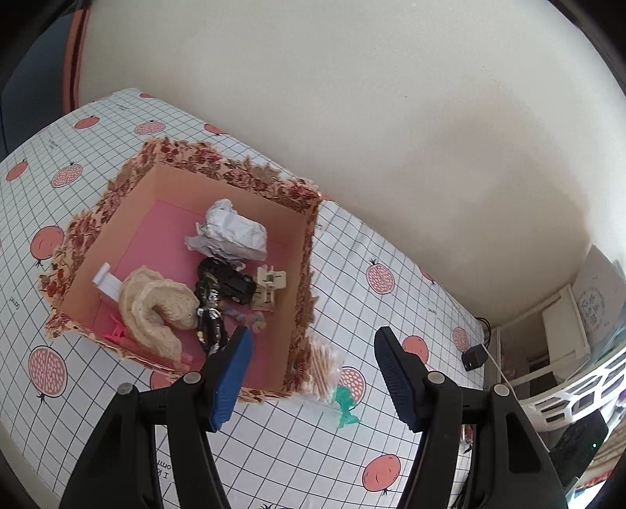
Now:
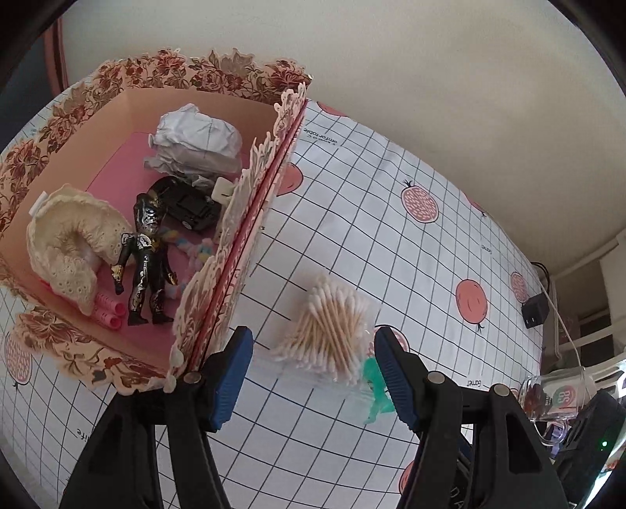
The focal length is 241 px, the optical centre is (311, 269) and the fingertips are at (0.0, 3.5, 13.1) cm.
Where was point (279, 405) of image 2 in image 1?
[280, 415]
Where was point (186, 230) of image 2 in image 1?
[232, 302]
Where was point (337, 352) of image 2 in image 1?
[319, 381]
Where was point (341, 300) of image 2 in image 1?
[322, 350]
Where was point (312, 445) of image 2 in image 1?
[301, 444]
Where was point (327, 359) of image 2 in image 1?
[313, 385]
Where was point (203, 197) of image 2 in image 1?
[242, 278]
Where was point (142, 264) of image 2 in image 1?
[214, 329]
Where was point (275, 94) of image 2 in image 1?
[290, 200]
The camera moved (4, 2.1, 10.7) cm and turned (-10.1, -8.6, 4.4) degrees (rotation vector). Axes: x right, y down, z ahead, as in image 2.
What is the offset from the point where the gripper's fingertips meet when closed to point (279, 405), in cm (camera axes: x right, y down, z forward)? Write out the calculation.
Match in image 1: (280, 415)
Lens distortion: significant, but it mostly cancels in the depth
Without the rotation = (280, 415) rotated by (10.1, 8.6, -4.4) degrees = (326, 362)
Shift in x = 326 - 279 = 47 px
Pixels from centre = 326 - 311 = 15 px
Depth = (focal length * move right - pixels from centre * move ahead) / shift = (241 * 4 - 15 * 10.7) / 47 = (964 - 160.5) / 47 = 803.5 / 47 = 17.1 cm
Right of the camera ~ -2.6 cm
Down from the camera ~ 11.0 cm
Offset = (right, down, depth) - fingertips = (-2.6, 11.0, 17.1) - (0.0, 3.5, 13.1) = (-2.6, 7.5, 4.0) cm
Would the fingertips close on that exact spot? no
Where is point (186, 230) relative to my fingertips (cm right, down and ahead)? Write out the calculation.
Match in image 1: (232, 302)
Lens distortion: too large to triangulate
Depth by eye ~ 18.1 cm
Right of the camera ~ -10.6 cm
Down from the camera ~ -3.2 cm
Offset = (right, down, depth) - fingertips = (-10.6, -3.2, 18.1) - (0.0, 3.5, 13.1) = (-10.6, -6.7, 5.0) cm
Would the fingertips close on that exact spot? no
